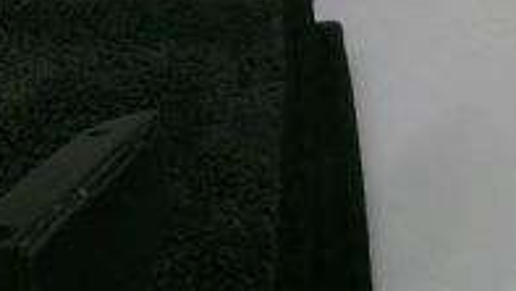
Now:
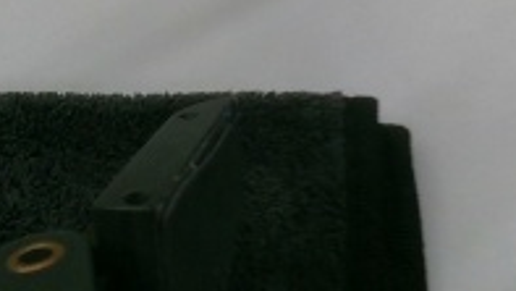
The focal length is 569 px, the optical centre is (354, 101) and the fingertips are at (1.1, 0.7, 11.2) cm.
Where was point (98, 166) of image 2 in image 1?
[53, 49]
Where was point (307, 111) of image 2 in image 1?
out of view
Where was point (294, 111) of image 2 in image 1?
out of view
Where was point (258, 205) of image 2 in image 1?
[207, 71]
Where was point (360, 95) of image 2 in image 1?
out of view
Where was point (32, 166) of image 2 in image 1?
out of view
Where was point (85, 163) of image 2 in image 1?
[41, 46]
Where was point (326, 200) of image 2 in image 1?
[268, 69]
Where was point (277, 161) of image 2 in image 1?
[223, 39]
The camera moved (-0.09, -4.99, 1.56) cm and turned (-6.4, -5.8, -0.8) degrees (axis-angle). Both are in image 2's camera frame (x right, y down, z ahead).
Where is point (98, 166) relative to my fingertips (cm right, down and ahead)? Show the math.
In image 1: (53, 49)
Lens distortion: small
With the camera's turn undone = (53, 49) rotated by (6.4, 5.8, 0.8) degrees = (120, -16)
Disparity in y = -16 - 166 = -182 px
Pixels from centre = -16 - 101 = -117 px
Depth = (focal length · move down - pixels from centre · move ahead) / disparity = (569 · (-4.99) - (-117) · 1.56) / (-182) = (-2839.31 - (-182.52)) / (-182) = -2656.79 / (-182) = 14.6 cm
Right of the camera = (x - centre x) · depth / focal length = (98 - 354) · 14.6 / 569 = -6.6 cm
Down from the camera = (y - centre y) · depth / focal length = (166 - 101) · 14.6 / 569 = 1.7 cm
From the fingertips = (right, down, depth) - fingertips = (-6.6, 1.7, 14.6) - (1.1, 0.7, 11.2) = (-7.7, 1.0, 3.4) cm
If I closed now, would that point be between the fingertips? no
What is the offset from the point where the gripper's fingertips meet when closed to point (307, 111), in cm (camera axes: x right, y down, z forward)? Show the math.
In image 1: out of view, so can't triangulate
Estimated depth ≈ 14.6 cm
Right of the camera = (x - centre x) · depth / focal length = (307 - 354) · 14.6 / 569 = -1.2 cm
Down from the camera = (y - centre y) · depth / focal length = (111 - 101) · 14.6 / 569 = 0.3 cm
From the fingertips = (right, down, depth) - fingertips = (-1.2, 0.3, 14.6) - (1.1, 0.7, 11.2) = (-2.3, -0.4, 3.4) cm
If I closed now, would that point be between the fingertips? no
